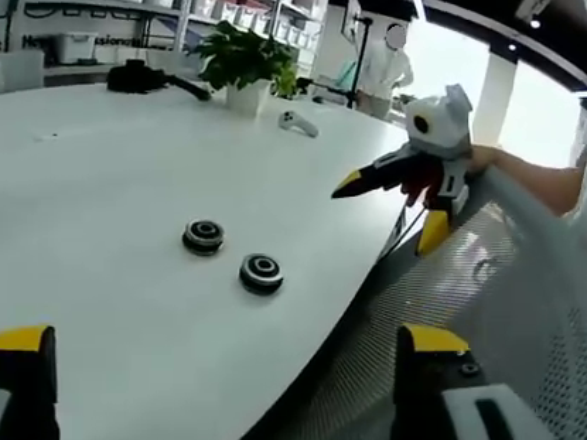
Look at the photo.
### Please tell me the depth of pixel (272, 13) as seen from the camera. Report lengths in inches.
122.7 in

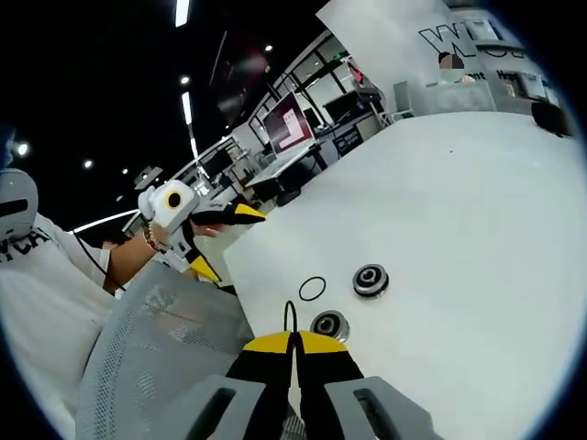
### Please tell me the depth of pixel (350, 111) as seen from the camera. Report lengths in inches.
78.2 in

